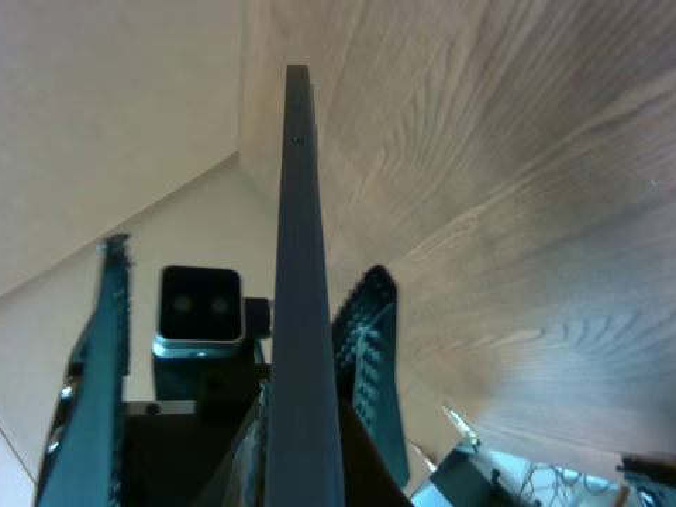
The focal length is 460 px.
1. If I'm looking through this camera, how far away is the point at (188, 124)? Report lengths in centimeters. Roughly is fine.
Roughly 74 centimeters from the viewpoint.
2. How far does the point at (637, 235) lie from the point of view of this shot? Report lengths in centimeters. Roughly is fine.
Its depth is about 37 centimeters.
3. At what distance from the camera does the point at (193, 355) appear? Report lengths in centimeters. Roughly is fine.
It's roughly 21 centimeters from the lens.
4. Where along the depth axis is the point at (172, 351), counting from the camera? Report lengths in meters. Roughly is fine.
0.21 meters.
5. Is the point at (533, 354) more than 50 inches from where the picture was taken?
Nope.
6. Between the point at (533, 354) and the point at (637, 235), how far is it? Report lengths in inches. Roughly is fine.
I'd say 10 inches.
